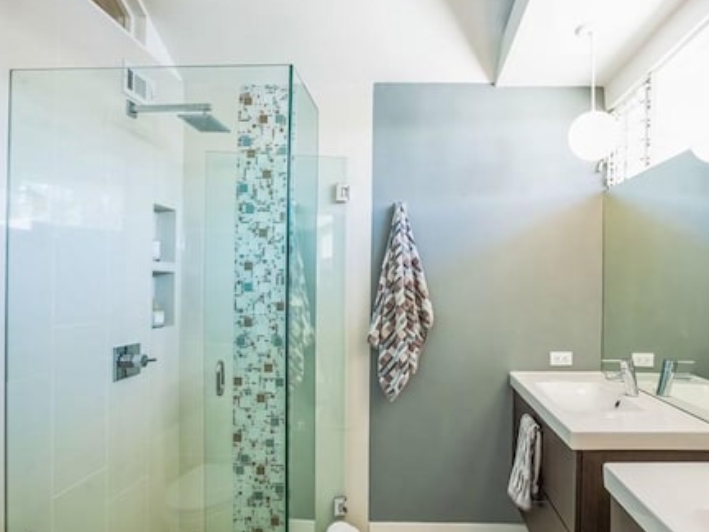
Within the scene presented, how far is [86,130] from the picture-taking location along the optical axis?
1697 millimetres

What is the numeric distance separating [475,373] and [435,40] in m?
1.74

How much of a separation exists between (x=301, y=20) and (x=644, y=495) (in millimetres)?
2320

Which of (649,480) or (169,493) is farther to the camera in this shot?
(169,493)

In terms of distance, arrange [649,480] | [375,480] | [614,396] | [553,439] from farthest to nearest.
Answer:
1. [375,480]
2. [614,396]
3. [553,439]
4. [649,480]

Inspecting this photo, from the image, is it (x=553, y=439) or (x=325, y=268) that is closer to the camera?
(x=553, y=439)

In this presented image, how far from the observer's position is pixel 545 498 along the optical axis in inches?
64.6

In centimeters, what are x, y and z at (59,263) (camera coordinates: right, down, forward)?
(-101, 0, 161)

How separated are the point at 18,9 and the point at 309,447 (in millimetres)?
1791

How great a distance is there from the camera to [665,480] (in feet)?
2.99

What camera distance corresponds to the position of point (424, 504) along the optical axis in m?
2.22

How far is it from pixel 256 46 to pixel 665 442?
2491 millimetres

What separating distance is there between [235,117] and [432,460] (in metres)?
1.92

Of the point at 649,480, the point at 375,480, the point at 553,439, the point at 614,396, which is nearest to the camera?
the point at 649,480

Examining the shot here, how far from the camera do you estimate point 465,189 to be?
230 cm

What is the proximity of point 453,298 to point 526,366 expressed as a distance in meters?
0.55

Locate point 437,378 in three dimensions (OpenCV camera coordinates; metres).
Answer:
(0.47, 0.62, 2.25)

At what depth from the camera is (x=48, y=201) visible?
1.57 m

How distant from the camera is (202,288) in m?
1.78

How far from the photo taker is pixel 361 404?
229 centimetres

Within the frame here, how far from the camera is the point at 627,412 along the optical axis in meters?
1.55

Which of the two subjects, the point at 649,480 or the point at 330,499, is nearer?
the point at 649,480

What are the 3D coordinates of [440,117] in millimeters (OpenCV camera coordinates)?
(491, -812, 2329)
